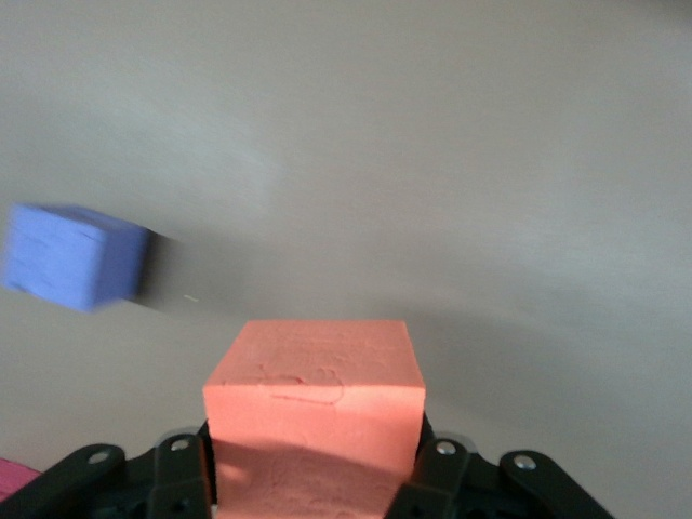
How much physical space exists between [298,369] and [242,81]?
0.864ft

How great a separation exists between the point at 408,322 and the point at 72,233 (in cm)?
24.7

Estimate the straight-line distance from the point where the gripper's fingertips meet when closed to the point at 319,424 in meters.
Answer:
0.049

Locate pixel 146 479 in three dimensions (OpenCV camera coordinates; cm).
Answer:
(-5.2, 5.5, 10.6)

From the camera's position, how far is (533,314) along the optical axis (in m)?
0.330

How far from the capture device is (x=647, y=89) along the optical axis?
0.306 meters

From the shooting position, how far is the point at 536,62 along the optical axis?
0.307 m

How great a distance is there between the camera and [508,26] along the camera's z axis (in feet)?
1.001

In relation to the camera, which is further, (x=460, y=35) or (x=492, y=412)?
(x=492, y=412)

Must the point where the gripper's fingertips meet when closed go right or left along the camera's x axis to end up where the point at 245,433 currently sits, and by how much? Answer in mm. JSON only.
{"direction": "left", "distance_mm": 19}

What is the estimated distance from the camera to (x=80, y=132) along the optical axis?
1.066ft

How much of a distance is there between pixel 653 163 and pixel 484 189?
12.7 cm

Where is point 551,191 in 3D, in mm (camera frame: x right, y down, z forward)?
(154, -55, 318)

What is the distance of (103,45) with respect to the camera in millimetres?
316

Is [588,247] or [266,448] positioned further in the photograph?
[588,247]

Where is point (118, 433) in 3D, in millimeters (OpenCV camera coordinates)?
(-198, 145, 356)

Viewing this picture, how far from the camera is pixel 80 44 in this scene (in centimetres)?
31.7

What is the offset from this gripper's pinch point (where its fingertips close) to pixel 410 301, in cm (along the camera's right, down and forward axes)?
(5.9, -3.3, 16.8)

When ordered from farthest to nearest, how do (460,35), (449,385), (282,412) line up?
(449,385) > (460,35) > (282,412)

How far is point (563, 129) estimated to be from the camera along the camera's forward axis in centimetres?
31.2

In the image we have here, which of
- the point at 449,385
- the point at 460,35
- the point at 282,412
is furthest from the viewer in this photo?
the point at 449,385

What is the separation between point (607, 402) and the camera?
33.7 centimetres

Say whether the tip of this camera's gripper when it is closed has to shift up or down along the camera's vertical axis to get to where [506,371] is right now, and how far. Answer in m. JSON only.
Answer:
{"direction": "down", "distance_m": 0.024}

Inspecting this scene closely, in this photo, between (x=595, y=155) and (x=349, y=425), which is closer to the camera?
(x=349, y=425)

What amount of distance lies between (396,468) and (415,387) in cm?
2.7

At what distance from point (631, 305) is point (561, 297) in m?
0.055

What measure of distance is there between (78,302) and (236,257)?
0.111 meters
